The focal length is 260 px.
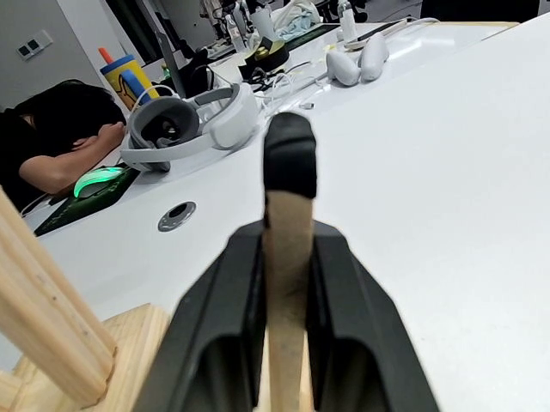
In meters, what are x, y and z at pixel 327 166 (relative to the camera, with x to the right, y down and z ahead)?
(0.057, -0.061, 0.312)

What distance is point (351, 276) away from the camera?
6.6 cm

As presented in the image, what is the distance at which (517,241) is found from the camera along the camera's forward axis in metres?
0.164

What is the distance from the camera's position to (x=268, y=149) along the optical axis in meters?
0.061

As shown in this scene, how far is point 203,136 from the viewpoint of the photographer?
43.7 centimetres

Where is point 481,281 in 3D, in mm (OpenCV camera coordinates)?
(120, 38, 155)

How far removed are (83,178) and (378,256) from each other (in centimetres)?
69.7

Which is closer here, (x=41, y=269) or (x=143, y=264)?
(x=41, y=269)

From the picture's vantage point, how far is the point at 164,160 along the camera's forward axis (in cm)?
47.1

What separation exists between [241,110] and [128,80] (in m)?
0.330

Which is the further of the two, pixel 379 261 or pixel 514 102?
pixel 514 102

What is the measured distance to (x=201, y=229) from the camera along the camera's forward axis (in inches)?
12.41

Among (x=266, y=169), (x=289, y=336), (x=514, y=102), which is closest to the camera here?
(x=266, y=169)

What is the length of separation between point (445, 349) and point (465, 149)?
190 mm

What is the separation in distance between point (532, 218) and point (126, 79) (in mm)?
724

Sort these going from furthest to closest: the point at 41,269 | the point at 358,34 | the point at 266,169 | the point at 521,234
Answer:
1. the point at 358,34
2. the point at 521,234
3. the point at 41,269
4. the point at 266,169

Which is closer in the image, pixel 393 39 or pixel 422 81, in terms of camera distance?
pixel 422 81

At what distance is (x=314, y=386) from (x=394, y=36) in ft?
2.549

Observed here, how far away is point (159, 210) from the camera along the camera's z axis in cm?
40.2

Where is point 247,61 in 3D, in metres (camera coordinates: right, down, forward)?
(-0.129, -0.603, 1.009)

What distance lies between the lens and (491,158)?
0.224m

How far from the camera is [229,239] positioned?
7.9 cm
